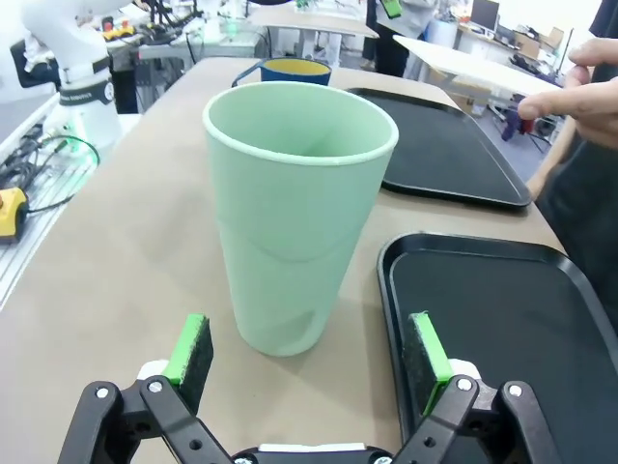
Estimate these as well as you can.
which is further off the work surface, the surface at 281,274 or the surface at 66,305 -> The surface at 281,274.
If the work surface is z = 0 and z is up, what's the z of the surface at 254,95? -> ~15.5cm.
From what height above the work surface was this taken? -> ~21.8cm.
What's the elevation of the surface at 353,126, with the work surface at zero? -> ~14.4cm.
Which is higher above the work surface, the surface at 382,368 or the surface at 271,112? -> The surface at 271,112.
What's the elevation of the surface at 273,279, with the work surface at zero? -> ~8.9cm.
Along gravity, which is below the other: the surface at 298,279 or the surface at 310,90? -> The surface at 298,279.
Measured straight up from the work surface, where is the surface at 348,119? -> ~14.6cm.
